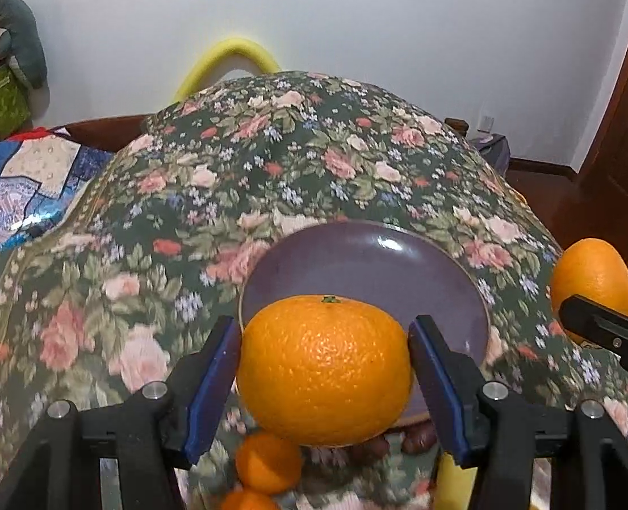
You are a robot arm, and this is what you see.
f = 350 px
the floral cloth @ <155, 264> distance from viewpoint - 27.9 centimetres
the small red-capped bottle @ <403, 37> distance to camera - not in the image
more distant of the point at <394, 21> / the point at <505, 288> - the point at <394, 21>
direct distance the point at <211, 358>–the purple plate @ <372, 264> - 23.3 centimetres
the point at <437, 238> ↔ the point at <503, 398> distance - 31.5 centimetres
